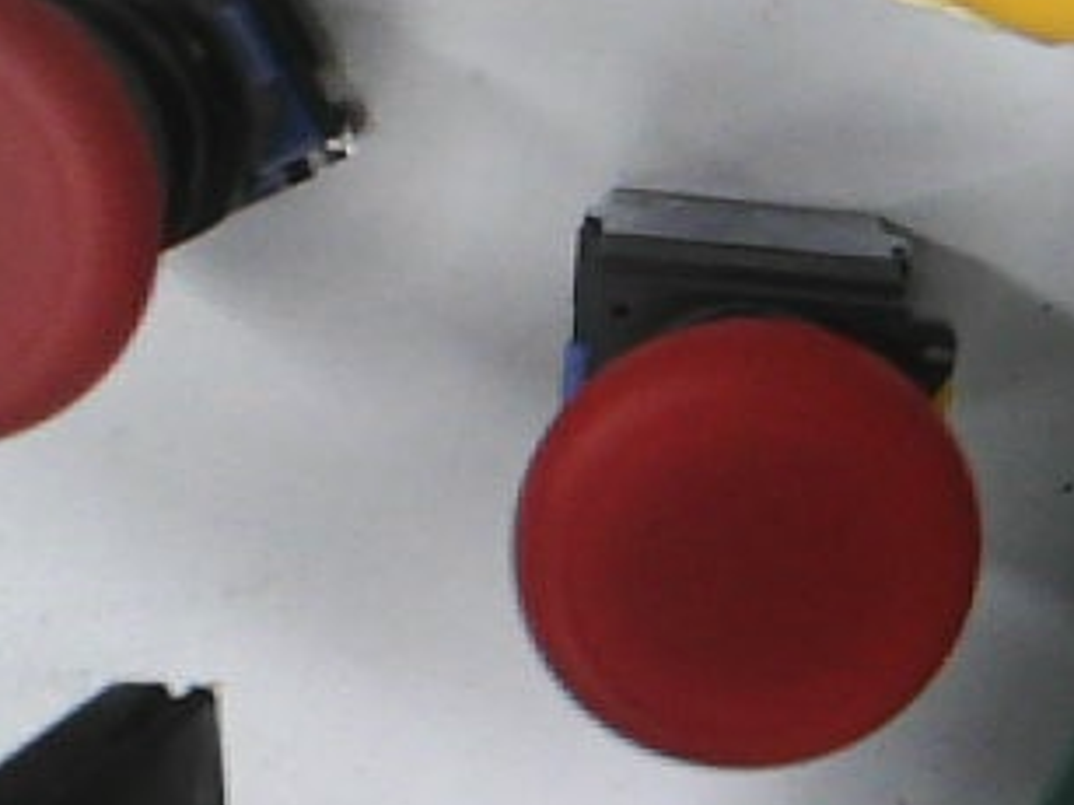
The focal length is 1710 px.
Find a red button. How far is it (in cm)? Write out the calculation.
Location: (743, 523)
Edges: (516, 542), (977, 542)
Apparent size = 977 - 516 = 461 px
Physical size ≈ 3.8 cm
Depth = focal length * physical size / apparent size = 1710 * 3.8 / 461 = 14.1 cm
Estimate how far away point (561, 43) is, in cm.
20.0
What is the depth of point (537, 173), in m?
0.205
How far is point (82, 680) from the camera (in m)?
0.224
